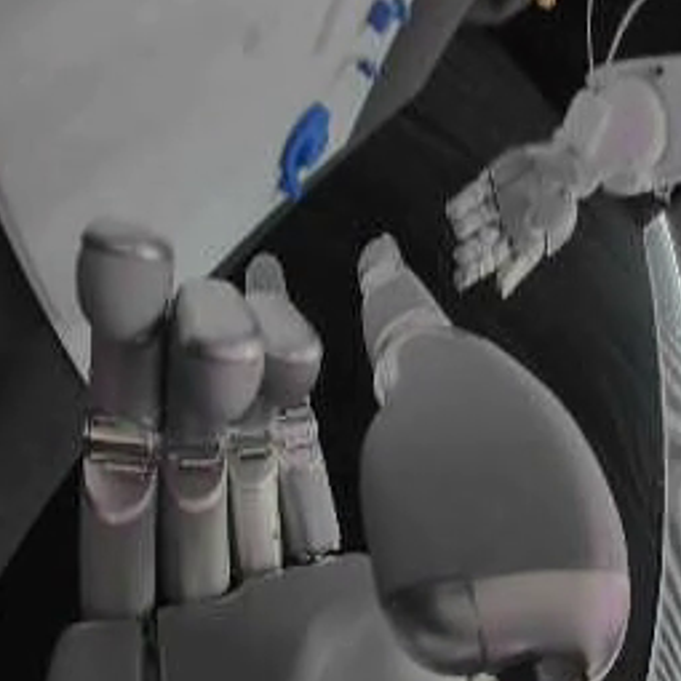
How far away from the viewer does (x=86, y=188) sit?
0.132 meters

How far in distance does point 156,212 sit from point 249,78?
8.5 cm

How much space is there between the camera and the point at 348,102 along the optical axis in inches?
15.08

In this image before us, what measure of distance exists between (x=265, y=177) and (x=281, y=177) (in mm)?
17

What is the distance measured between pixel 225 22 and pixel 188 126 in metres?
0.049

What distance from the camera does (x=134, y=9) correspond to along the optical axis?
0.098m

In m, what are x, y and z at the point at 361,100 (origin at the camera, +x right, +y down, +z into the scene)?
(0.027, -0.246, 0.424)

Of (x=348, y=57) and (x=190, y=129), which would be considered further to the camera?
(x=348, y=57)

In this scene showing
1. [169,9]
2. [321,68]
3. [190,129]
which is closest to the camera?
[169,9]

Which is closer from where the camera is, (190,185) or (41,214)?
(41,214)

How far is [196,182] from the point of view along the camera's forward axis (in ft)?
0.709

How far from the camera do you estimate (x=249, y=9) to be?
5.90 inches

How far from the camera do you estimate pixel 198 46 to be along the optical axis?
139mm

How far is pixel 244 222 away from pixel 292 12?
189mm

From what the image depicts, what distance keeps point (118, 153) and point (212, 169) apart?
89mm

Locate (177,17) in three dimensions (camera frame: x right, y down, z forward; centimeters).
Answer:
(-6.7, -10.7, 11.7)

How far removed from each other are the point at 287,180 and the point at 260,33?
157 mm

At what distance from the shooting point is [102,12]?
0.290 ft

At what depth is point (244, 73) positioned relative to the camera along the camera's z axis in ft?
0.603

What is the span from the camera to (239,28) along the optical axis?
0.503ft

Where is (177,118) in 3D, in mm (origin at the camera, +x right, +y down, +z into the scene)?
(-83, -91, 160)

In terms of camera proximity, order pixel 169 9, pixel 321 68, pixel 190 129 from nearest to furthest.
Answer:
pixel 169 9
pixel 190 129
pixel 321 68

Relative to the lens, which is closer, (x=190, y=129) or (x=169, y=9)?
(x=169, y=9)
